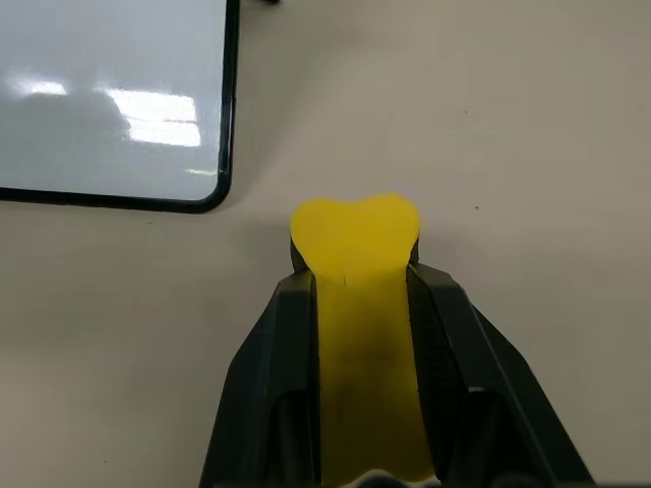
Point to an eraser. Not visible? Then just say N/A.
(356, 255)
